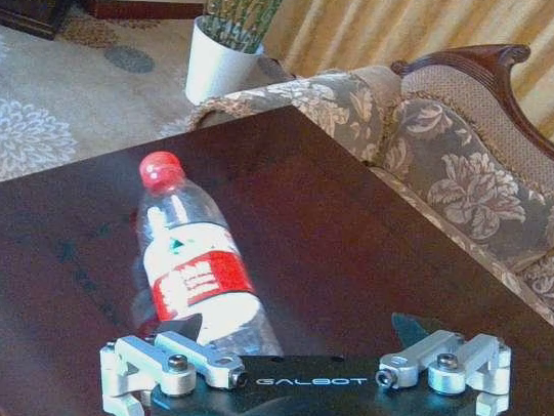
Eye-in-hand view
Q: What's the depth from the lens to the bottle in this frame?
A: I'd say 245 millimetres.
